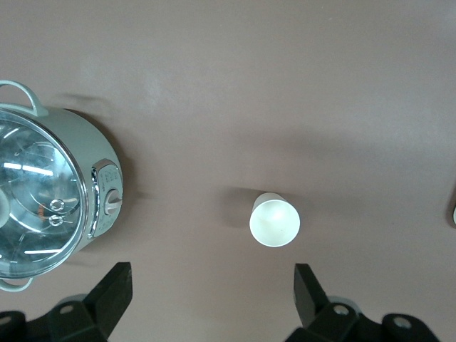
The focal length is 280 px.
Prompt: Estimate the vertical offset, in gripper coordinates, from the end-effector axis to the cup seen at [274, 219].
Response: down: 3.2 cm

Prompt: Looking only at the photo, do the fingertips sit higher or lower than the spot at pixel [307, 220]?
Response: lower

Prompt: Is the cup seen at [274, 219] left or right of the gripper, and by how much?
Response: right: 8.0 cm

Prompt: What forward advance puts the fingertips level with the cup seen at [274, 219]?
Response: approx. 26.9 cm

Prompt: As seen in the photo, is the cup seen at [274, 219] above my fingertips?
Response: yes

